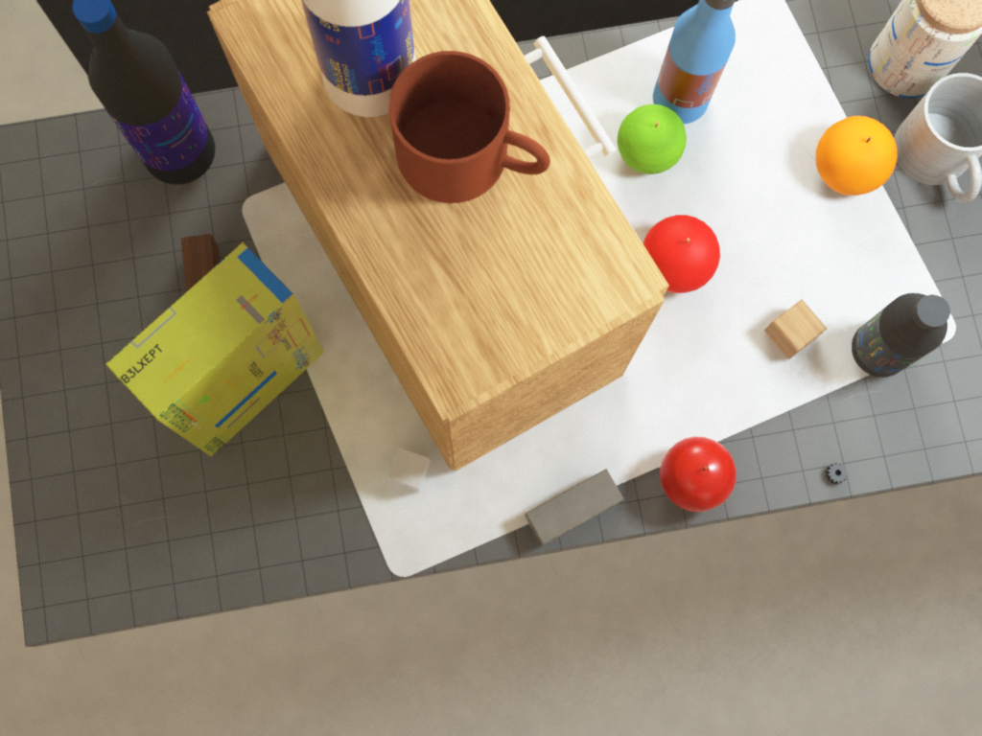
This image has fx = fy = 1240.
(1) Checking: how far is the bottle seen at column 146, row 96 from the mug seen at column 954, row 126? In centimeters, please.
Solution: 81.9
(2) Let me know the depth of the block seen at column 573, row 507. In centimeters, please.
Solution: 118.7
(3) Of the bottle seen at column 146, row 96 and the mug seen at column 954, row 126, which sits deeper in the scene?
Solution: mug
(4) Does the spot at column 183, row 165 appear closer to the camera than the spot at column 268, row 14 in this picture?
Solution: nope
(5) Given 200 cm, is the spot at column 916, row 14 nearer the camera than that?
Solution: yep
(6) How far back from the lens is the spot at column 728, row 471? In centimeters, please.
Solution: 116.4
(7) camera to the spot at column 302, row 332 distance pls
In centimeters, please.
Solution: 113.4
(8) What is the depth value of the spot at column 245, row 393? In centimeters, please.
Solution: 114.6
